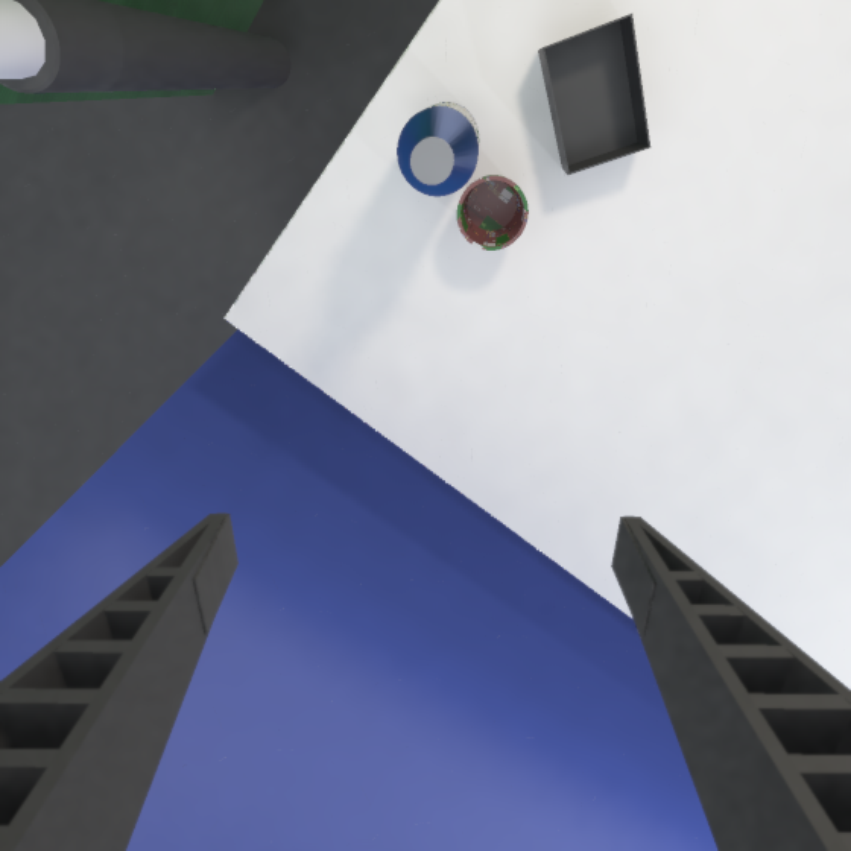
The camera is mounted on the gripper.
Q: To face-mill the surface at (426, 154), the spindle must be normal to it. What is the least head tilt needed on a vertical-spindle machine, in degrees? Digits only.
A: 0
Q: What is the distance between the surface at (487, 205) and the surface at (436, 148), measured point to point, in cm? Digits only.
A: 21
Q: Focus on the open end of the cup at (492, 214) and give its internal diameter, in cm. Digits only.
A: 6
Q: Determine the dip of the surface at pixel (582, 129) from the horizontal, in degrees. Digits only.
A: 0
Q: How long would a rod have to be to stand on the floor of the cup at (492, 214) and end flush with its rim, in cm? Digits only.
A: 5
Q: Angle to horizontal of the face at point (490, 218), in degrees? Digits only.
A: 0
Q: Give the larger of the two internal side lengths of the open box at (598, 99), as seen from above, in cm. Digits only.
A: 10
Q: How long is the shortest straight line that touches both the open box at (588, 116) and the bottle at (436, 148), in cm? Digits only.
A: 7
